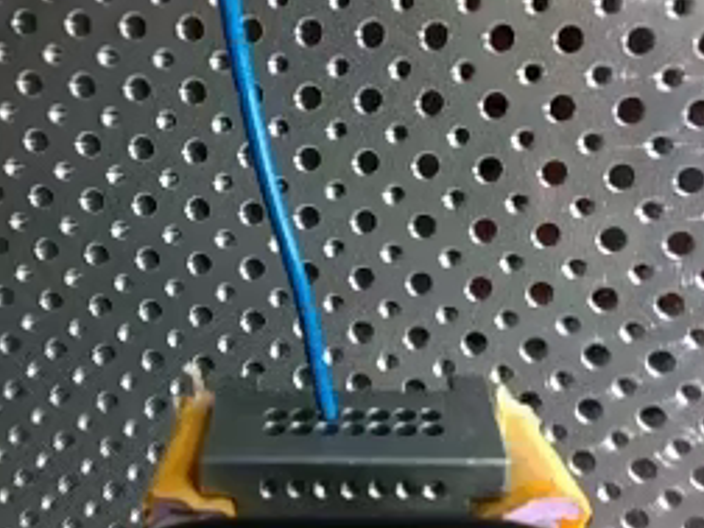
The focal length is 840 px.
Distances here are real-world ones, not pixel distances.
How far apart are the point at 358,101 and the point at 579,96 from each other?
0.07 meters

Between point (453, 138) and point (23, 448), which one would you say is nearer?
point (453, 138)

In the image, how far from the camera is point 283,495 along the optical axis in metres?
0.11

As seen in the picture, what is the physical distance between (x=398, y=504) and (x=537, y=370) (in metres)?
0.19

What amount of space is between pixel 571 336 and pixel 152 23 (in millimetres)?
173

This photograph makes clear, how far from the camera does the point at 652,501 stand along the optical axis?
291 millimetres

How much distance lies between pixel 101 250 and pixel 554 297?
6.48 inches

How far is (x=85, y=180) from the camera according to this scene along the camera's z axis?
0.30m

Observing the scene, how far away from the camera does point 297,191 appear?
0.29m

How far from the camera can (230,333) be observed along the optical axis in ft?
1.01

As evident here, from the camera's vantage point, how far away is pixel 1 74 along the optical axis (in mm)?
298

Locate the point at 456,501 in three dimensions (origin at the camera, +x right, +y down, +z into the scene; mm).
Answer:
(14, 31, 108)

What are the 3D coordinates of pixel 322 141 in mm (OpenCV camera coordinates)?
(-10, -41, 280)

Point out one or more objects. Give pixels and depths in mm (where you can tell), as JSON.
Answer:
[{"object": "blue cable", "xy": [269, 188]}, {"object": "connector", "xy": [353, 440], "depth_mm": 109}]

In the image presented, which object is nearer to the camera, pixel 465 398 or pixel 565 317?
pixel 465 398

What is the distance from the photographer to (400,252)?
28.8cm

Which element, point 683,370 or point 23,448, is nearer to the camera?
point 683,370

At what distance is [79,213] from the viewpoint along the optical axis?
306 mm
